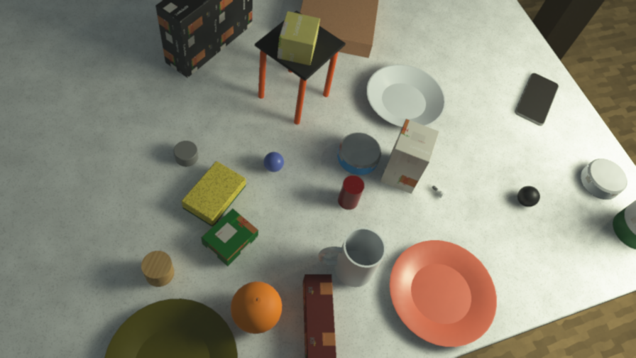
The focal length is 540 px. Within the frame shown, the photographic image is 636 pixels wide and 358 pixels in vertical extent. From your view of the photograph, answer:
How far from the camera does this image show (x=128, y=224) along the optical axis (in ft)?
3.190

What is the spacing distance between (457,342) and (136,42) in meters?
0.896

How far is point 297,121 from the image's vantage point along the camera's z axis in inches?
44.07

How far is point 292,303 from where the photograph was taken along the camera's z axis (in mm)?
938

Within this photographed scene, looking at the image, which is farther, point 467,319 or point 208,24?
point 208,24

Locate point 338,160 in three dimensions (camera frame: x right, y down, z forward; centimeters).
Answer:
(4.2, -3.6, 108.7)

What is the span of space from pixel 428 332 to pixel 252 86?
61.4 cm

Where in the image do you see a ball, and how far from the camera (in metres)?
(273, 162), 1.033 metres

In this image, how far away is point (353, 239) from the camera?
3.119ft

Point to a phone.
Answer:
(536, 99)

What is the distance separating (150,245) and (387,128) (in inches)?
21.01

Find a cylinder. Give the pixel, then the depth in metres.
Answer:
(157, 268), 0.895 metres

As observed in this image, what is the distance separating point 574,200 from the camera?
44.07 inches

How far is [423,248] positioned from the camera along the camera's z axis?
39.57 inches

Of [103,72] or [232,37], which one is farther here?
[232,37]

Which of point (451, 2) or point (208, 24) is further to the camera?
point (451, 2)

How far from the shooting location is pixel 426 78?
1.212 meters

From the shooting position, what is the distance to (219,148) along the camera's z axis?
1.076 meters

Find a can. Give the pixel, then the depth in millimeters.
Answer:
(359, 153), 1069 millimeters

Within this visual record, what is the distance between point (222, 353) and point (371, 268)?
0.907ft

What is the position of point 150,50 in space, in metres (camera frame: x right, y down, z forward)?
(-0.365, -0.278, 1.178)
